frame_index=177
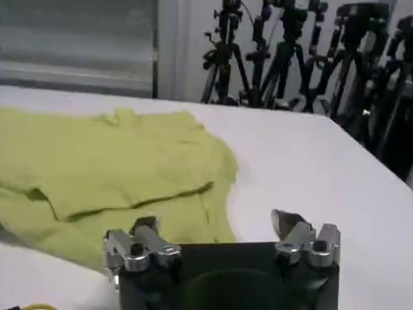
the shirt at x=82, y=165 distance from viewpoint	346 mm
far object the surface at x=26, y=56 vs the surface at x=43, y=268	the surface at x=26, y=56
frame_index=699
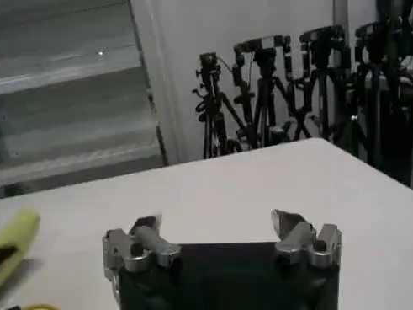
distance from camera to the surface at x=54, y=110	1465 mm
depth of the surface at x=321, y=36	1210 mm
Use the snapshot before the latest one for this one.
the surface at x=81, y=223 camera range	257 mm
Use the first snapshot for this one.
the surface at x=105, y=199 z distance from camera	286 mm
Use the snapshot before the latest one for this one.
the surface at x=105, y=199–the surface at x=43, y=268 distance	88 mm
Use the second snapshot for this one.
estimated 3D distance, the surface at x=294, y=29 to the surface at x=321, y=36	469 mm
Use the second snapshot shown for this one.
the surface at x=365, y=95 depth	1313 mm
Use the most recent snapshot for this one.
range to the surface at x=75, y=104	1461 mm
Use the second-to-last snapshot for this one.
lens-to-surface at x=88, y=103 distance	573 mm
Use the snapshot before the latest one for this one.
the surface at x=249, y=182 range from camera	345 mm
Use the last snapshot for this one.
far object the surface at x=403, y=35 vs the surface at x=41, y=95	the surface at x=41, y=95
